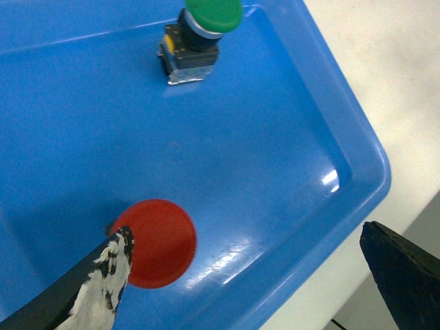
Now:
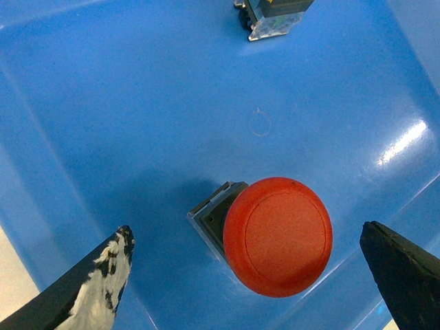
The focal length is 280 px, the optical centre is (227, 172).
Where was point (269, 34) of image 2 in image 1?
[187, 79]
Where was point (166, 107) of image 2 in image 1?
[92, 138]
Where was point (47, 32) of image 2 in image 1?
out of view
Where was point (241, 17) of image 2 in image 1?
[163, 65]
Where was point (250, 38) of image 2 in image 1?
[170, 82]
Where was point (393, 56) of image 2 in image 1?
[295, 100]
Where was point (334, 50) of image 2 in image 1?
[244, 94]
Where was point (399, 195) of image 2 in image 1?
[295, 213]
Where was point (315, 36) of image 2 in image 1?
[228, 82]
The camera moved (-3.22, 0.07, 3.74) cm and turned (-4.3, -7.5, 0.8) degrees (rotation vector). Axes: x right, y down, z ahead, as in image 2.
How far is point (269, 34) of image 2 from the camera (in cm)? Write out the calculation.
Same point in image 1: (187, 79)
Lens distortion: small
Without the rotation = (187, 79) rotated by (4.3, 7.5, -0.8) degrees = (222, 56)
Parallax in x = 222 − 269 = -47 px
Pixels from centre = 222 − 227 = -5 px
Depth = (focal length × move right − pixels from centre × move ahead) ÷ parallax = (280 × (-3.22) − (-5) × 3.74) ÷ (-47) = (-901.6 − (-18.7)) ÷ (-47) = -882.9 ÷ (-47) = 18.8 cm
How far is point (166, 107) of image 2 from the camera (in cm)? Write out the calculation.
Same point in image 1: (92, 138)
Lens distortion: small
Without the rotation = (92, 138) rotated by (4.3, 7.5, -0.8) degrees = (133, 120)
Parallax in x = 133 − 166 = -33 px
Pixels from centre = 133 − 227 = -94 px
Depth = (focal length × move right − pixels from centre × move ahead) ÷ parallax = (280 × (-3.22) − (-94) × 3.74) ÷ (-33) = (-901.6 − (-351.56)) ÷ (-33) = -550.04 ÷ (-33) = 16.7 cm
